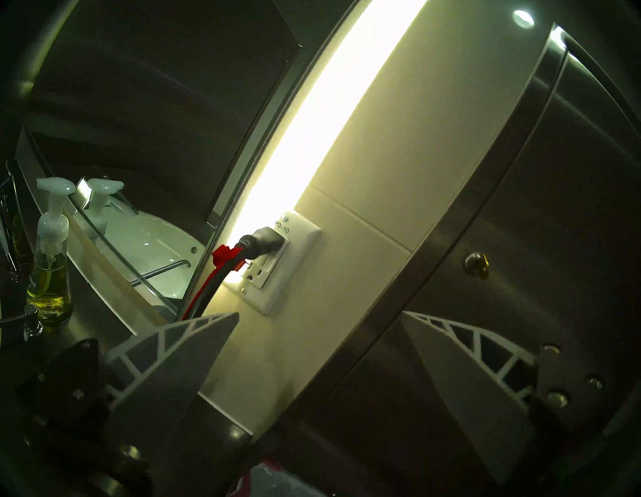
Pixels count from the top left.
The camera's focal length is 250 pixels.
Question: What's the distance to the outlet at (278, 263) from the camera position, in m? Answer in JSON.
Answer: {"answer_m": 0.223}

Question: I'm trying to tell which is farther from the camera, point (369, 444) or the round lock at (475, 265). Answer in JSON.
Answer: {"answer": "point (369, 444)"}

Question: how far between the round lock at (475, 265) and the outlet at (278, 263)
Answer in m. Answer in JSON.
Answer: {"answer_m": 0.168}

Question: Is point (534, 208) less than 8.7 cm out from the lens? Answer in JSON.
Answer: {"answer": false}

